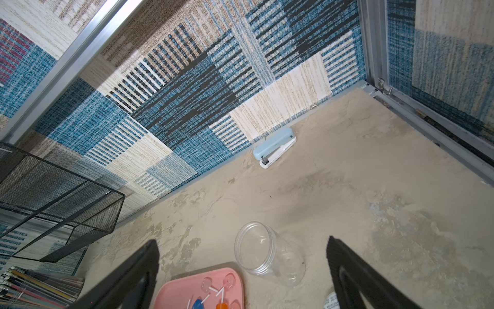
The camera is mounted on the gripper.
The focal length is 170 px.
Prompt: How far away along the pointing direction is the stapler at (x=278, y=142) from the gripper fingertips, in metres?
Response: 0.310m

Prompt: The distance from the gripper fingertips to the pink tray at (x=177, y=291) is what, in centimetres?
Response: 37.5cm

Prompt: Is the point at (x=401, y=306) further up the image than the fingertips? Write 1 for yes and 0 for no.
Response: 0

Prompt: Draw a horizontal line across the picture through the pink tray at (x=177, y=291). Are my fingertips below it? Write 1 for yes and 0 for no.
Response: 0

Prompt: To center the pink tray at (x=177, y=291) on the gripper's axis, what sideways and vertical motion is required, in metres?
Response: left 0.142m / down 0.317m

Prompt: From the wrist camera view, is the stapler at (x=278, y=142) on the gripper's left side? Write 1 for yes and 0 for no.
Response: 0

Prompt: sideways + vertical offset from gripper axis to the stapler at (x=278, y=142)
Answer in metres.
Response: right 0.077m / down 0.071m

